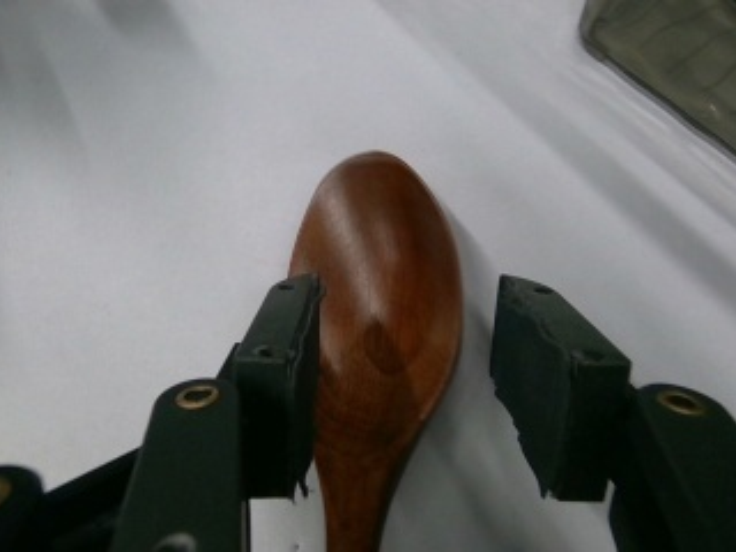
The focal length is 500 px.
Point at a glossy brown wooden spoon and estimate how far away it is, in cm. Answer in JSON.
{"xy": [385, 334], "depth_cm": 8.7}
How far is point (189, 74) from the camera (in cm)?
16.7
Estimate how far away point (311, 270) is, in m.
0.091
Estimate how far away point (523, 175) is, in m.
0.131
